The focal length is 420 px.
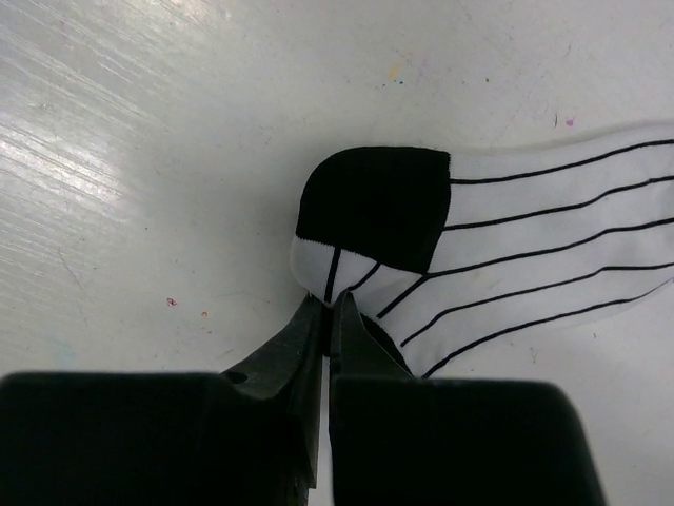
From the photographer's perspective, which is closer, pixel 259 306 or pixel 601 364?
pixel 259 306

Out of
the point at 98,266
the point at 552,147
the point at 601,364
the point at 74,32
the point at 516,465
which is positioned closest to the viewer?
the point at 516,465

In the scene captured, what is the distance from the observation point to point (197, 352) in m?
0.15

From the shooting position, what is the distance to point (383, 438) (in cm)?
3.1

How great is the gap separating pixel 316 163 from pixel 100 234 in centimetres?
7.0

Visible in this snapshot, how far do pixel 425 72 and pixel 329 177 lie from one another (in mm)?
47

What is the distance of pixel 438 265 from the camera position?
16.2 centimetres

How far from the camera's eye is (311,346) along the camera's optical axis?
0.10 meters

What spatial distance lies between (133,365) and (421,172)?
0.394 feet

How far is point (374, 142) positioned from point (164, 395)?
0.12 m

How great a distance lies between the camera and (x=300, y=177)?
136 mm

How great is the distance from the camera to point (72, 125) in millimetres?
114

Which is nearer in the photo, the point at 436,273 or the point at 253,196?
the point at 253,196

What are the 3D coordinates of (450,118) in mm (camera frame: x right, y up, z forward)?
(36, 46, 144)

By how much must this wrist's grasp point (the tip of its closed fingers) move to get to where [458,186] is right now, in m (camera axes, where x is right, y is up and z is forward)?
(0.047, 0.042, 0.004)

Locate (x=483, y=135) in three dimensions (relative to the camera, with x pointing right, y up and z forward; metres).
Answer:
(0.050, 0.042, 0.149)

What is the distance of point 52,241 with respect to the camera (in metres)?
0.12

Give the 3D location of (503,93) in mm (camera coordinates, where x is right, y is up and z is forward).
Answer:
(56, 56, 146)

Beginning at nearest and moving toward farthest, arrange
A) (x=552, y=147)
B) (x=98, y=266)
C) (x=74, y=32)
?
(x=74, y=32), (x=98, y=266), (x=552, y=147)

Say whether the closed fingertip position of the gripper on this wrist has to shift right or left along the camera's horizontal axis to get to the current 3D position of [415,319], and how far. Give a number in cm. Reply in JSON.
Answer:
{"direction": "right", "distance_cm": 3.4}

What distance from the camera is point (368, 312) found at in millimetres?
162

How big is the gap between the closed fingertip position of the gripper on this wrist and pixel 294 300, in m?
0.01

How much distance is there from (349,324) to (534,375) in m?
0.13

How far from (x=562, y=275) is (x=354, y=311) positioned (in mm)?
110

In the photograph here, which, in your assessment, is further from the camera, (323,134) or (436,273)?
(436,273)

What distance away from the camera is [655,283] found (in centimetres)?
19.8

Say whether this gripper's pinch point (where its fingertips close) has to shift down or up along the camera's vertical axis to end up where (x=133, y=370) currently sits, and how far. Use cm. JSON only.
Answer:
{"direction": "down", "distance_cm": 2.3}
